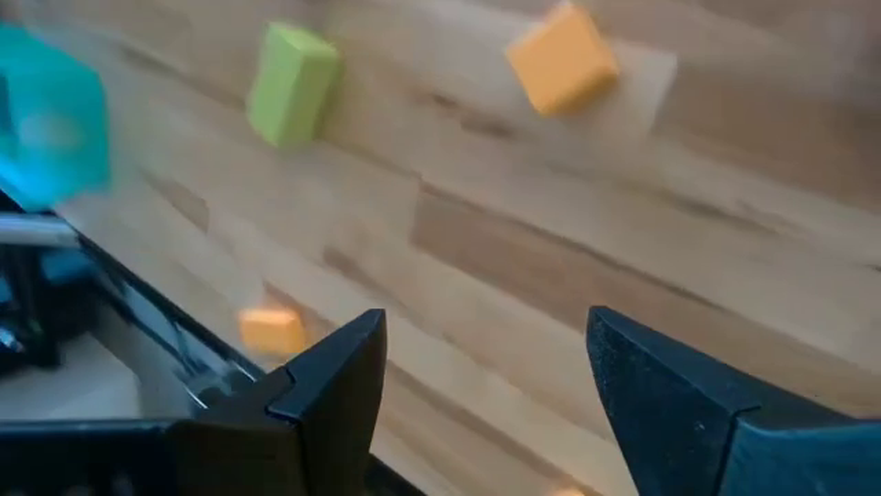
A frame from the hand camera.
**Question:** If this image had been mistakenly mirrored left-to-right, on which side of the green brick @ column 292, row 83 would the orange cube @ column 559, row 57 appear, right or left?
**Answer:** Left

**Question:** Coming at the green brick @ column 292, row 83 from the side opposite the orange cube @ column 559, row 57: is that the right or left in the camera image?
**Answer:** Left

